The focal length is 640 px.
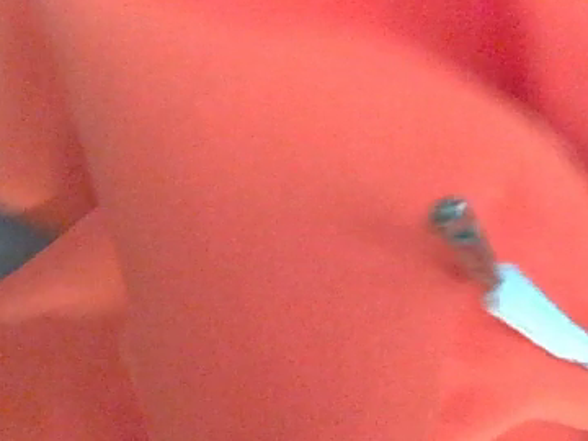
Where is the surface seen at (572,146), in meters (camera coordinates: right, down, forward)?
(0.072, -0.019, 0.163)

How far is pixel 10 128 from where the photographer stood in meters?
0.146

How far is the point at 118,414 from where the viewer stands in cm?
14.6

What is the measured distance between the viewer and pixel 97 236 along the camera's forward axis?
0.150 m

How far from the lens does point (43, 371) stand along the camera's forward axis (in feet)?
0.480

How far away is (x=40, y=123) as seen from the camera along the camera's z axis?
0.147 m

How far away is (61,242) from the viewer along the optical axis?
0.498 feet

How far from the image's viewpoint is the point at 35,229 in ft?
0.513

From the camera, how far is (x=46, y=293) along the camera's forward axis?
147mm

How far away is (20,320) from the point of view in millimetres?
147

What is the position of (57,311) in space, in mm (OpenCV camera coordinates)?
(-52, 21, 147)
